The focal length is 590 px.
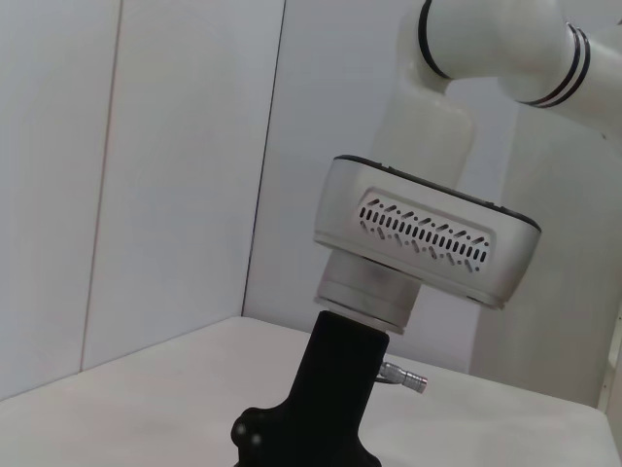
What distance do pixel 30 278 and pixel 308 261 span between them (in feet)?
1.676

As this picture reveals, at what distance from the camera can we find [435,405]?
759 millimetres

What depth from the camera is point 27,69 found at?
52.6 centimetres

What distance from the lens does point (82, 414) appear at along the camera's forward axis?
1.936 feet

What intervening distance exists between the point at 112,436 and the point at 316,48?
692mm

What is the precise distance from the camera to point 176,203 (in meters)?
0.787

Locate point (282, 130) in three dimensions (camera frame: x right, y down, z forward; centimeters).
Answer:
(-3.8, -18.1, 101.8)

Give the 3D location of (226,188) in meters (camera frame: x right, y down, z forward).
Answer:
(-0.120, -0.074, 0.914)

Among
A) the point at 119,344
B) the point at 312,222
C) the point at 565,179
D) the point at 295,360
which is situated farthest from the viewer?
the point at 565,179

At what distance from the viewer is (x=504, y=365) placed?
5.581 ft

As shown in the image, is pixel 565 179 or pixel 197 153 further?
pixel 565 179

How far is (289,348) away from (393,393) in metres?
0.186

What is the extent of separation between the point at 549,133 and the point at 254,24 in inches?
42.16

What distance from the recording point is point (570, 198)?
5.490 feet

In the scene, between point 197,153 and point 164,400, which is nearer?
point 164,400

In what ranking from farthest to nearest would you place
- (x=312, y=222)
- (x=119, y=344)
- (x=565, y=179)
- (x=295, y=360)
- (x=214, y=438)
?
(x=565, y=179)
(x=312, y=222)
(x=295, y=360)
(x=119, y=344)
(x=214, y=438)

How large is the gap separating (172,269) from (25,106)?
1.075 feet

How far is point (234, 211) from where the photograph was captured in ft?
3.126

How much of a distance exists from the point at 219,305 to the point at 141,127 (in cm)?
36.3

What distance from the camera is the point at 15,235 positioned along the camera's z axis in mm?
548

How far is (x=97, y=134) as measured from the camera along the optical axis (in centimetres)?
62.4

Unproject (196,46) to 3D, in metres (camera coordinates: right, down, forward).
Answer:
(-0.139, -0.245, 0.768)

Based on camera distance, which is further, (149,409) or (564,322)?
(564,322)
